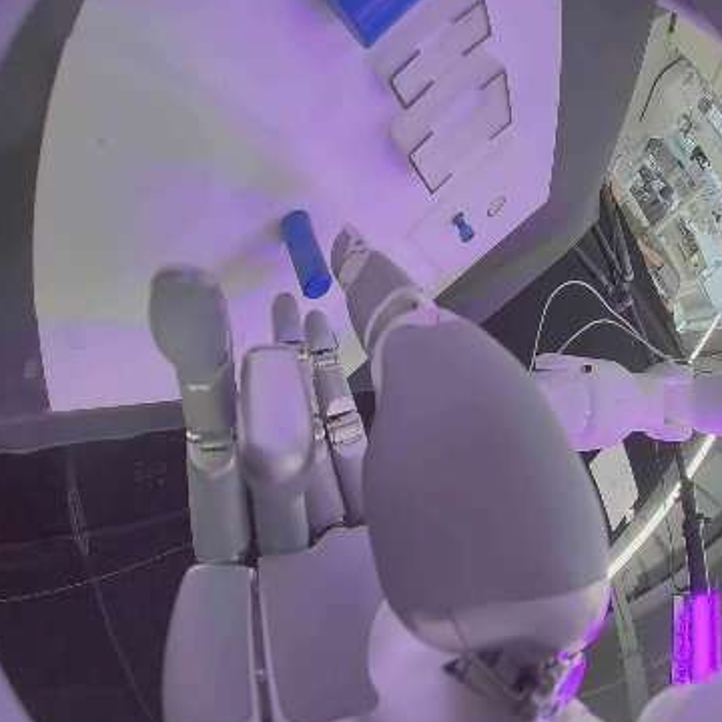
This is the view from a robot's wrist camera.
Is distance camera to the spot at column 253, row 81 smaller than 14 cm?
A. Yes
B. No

A

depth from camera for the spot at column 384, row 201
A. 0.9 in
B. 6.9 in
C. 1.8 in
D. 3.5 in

B

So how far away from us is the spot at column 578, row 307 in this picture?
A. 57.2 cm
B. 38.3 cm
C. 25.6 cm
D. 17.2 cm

A

